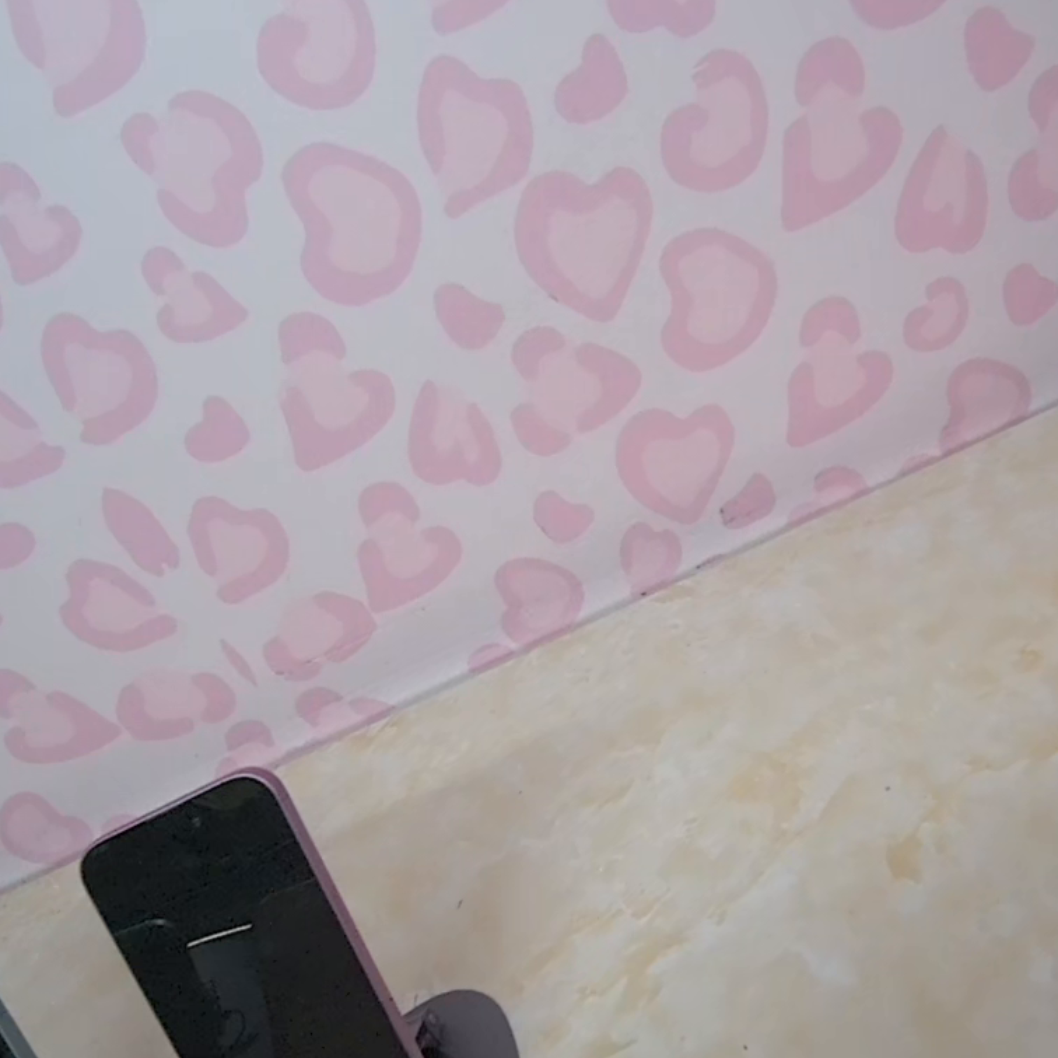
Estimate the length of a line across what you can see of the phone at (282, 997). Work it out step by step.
Real size ≈ 7.2 cm
Endpoints: (177, 1052), (366, 954)
Size in the image = √((366 - 177)² + (1052 - 954)²) = 213 px
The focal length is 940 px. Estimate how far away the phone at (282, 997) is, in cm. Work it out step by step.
Distance from the camera = focal length · real size / size in the image = 940 · 7.2 / 213 = 31.8 cm
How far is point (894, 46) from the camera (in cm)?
47.3
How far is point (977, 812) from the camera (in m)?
0.376
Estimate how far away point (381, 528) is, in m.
0.571
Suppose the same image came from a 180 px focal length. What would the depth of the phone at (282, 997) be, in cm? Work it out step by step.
Distance from the camera = focal length · real size / size in the image = 180 · 7.2 / 213 = 6.1 cm
